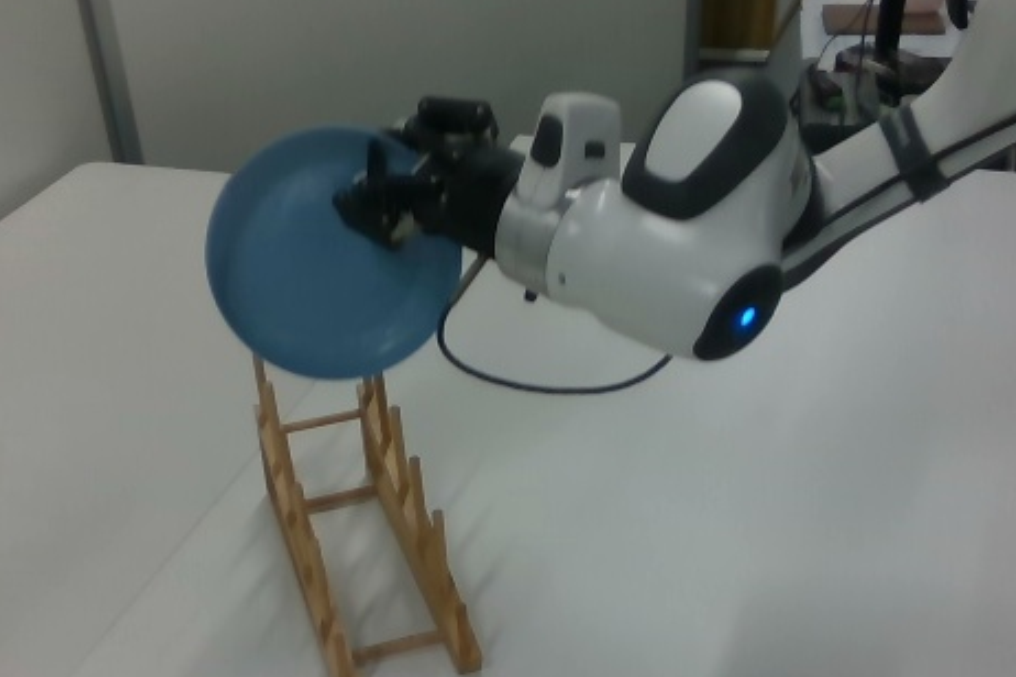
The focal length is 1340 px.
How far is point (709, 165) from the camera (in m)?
0.813
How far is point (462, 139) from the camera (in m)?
0.965
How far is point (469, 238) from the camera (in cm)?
92.7
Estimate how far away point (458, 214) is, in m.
0.919
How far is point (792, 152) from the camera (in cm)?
83.7
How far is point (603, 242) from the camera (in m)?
0.843
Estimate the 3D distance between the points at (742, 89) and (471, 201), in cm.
19.1
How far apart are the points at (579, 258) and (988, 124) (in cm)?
27.2
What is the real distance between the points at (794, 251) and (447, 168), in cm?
24.9
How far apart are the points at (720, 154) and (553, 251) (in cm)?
12.0
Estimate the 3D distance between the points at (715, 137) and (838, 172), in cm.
14.6
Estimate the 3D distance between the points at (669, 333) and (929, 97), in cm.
25.4
